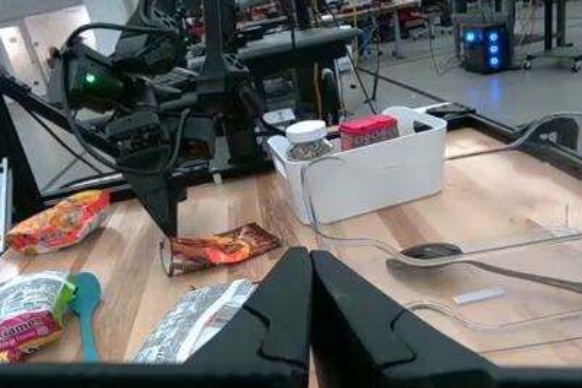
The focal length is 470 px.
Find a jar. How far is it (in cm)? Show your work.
Position in the image: (306, 133)
Opposite edges: (289, 141), (326, 139)
Apparent size = sqrt((326 - 289)^2 + (141 - 139)^2) = 37 px
True size: about 4.2 cm
Depth = focal length * true size / apparent size = 470 * 4.2 / 37 = 53.4 cm
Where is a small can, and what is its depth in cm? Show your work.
Position in the image: (371, 129)
Opposite edges: (341, 137), (396, 124)
Apparent size = sqrt((396 - 341)^2 + (137 - 124)^2) = 57 px
True size: about 7.3 cm
Depth = focal length * true size / apparent size = 470 * 7.3 / 57 = 60.2 cm
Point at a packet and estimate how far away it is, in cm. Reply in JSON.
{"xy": [55, 229], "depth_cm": 61.2}
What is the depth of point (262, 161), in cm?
75.1
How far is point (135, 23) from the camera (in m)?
0.591
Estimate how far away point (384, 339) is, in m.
0.064
